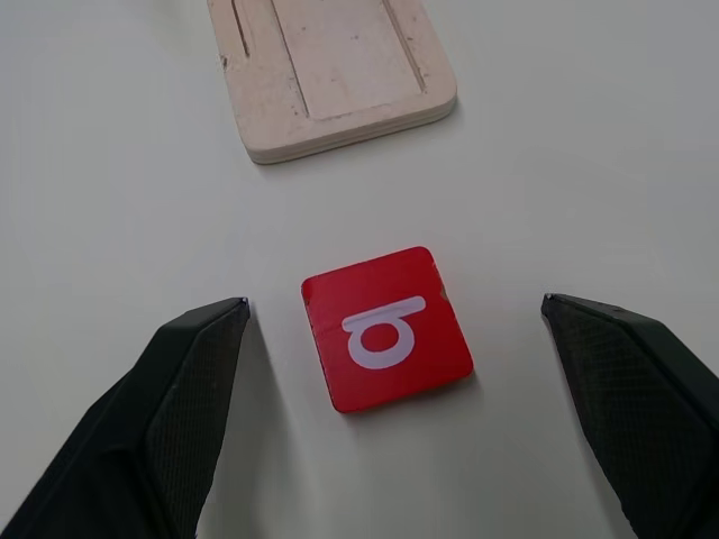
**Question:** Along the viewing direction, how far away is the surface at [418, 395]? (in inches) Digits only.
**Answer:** 3.7

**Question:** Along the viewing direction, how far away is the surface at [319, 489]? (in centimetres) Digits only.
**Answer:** 9.0

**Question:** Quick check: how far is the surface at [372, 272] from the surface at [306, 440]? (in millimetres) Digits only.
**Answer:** 38

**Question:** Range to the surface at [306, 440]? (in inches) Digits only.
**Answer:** 3.7

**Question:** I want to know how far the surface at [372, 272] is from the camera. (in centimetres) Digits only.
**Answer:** 9.7

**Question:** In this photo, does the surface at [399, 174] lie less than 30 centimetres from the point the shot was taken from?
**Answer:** yes

